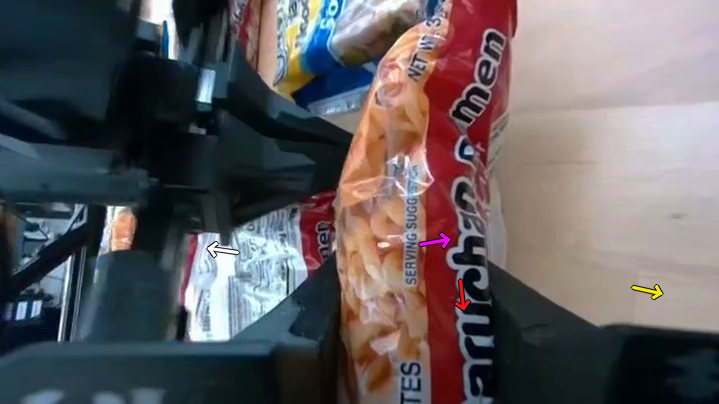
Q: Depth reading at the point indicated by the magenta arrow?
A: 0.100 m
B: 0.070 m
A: B
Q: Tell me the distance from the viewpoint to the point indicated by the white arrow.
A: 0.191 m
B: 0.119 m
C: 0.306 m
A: A
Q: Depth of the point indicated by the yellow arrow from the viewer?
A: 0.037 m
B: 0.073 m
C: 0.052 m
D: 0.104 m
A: D
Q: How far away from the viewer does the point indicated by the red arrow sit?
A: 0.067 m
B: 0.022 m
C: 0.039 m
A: A
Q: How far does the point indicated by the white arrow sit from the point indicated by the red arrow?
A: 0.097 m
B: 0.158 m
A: B
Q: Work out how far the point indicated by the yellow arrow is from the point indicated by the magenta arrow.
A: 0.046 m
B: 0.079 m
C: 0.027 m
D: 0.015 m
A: B
